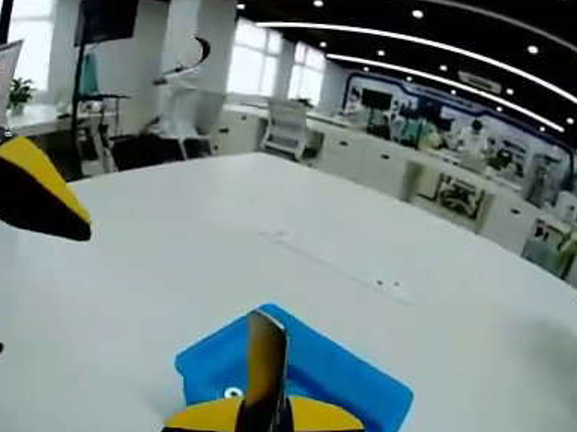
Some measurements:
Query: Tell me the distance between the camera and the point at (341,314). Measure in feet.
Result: 1.3
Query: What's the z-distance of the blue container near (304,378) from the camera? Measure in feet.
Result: 0.9
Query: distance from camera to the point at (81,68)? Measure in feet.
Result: 4.6
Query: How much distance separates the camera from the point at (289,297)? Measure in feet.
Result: 1.3
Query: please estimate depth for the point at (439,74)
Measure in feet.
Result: 16.2
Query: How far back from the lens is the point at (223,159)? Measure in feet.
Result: 3.4
